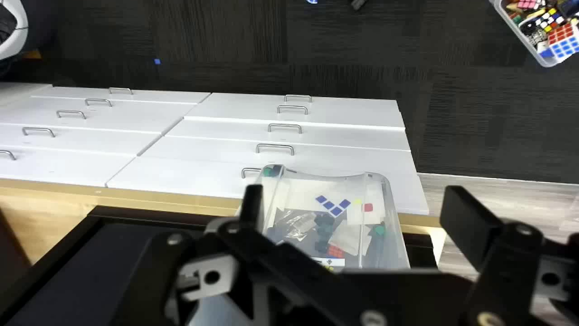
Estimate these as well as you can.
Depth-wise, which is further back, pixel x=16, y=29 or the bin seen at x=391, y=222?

pixel x=16, y=29

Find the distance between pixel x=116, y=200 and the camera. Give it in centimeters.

76.1

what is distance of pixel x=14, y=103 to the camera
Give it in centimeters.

131.0

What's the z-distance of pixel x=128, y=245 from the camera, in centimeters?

67.8

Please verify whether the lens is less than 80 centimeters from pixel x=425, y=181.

No

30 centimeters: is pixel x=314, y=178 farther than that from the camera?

Yes

